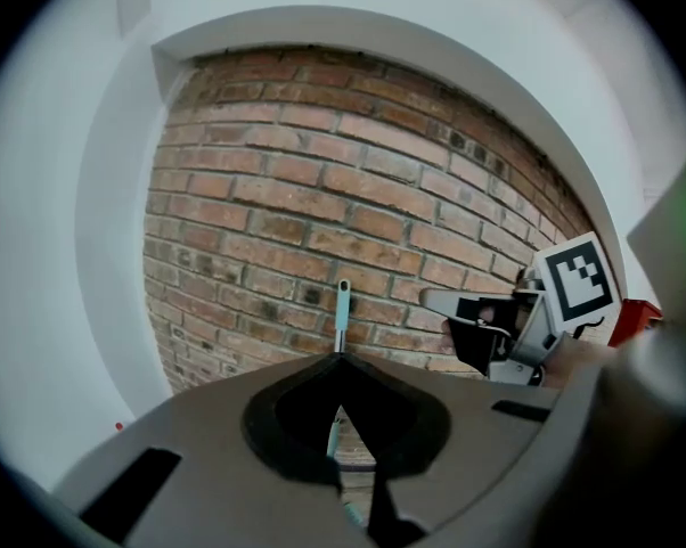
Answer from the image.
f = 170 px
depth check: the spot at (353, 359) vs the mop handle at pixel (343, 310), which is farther The mop handle at pixel (343, 310)
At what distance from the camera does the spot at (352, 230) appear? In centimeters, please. 31.9 centimeters
